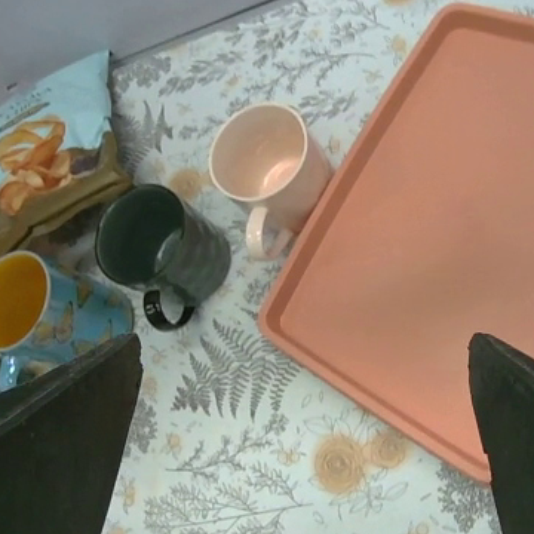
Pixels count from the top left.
Return the name of the smaller real object: the dark mug located at (156, 245) or the pink tray located at (490, 206).
1: the pink tray
2: the dark mug
Answer: 2
Find the dark mug located at (156, 245) in the image. Is the pink tray located at (490, 206) to the right or left of it?
1: left
2: right
Answer: 2
Which is it in the photo: is the dark mug located at (156, 245) up or down from the pink cup located at (269, 163)?
1: down
2: up
Answer: 1
